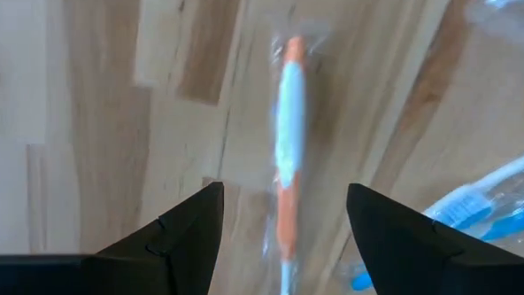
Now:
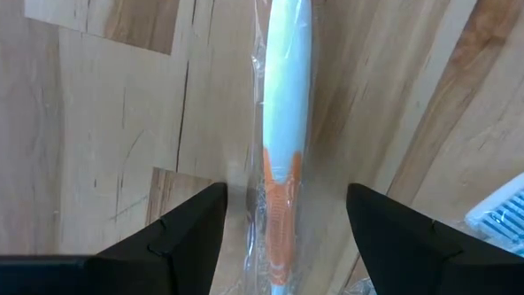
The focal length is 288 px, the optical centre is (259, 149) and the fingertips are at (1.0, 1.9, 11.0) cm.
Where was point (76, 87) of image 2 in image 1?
[158, 127]
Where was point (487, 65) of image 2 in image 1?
[429, 114]
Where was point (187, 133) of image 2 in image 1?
[226, 155]
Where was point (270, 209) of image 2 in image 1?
[279, 207]
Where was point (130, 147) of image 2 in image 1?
[188, 164]
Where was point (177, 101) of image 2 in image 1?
[220, 135]
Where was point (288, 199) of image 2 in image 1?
[291, 201]
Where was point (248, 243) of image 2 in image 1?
[265, 230]
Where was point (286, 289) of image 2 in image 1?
[292, 265]
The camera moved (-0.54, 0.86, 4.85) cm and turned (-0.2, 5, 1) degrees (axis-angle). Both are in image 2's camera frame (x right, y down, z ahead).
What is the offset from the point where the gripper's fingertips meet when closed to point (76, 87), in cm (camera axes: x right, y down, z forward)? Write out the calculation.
Match in image 1: (158, 127)
Lens distortion: small
Without the rotation = (158, 127) rotated by (0.2, -5, -1) degrees = (128, 127)
Shift in x = 128 - 76 = 52 px
Pixels from centre = 128 - 259 = -131 px
Depth = (focal length × move right - pixels from centre × move ahead) / shift = (288 × (-0.54) - (-131) × 4.85) / 52 = (-155.52 - (-635.35)) / 52 = 479.83 / 52 = 9.2 cm
Right of the camera = (x - centre x) × depth / focal length = (76 - 259) × 9.2 / 288 = -5.8 cm
Down from the camera = (y - centre y) × depth / focal length = (87 - 149) × 9.2 / 288 = -2.0 cm
Offset = (right, down, depth) - fingertips = (-5.8, -2.0, 9.2) - (1.0, 1.9, 11.0) = (-6.8, -3.9, -1.8) cm
Is that point where the fingertips would close? no
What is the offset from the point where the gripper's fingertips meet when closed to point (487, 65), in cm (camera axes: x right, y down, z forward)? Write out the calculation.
Match in image 1: (429, 114)
Lens distortion: small
Without the rotation = (429, 114) rotated by (0.2, -5, -1) degrees = (396, 112)
Shift in x = 396 - 487 = -91 px
Pixels from centre = 396 - 259 = 137 px
Depth = (focal length × move right - pixels from centre × move ahead) / shift = (288 × (-0.54) - 137 × 4.85) / (-91) = (-155.52 - 664.45) / (-91) = -819.97 / (-91) = 9.0 cm
Right of the camera = (x - centre x) × depth / focal length = (487 - 259) × 9.0 / 288 = 7.1 cm
Down from the camera = (y - centre y) × depth / focal length = (65 - 149) × 9.0 / 288 = -2.6 cm
Offset = (right, down, depth) - fingertips = (7.1, -2.6, 9.0) - (1.0, 1.9, 11.0) = (6.1, -4.5, -2.0) cm
Is that point where the fingertips would close? no
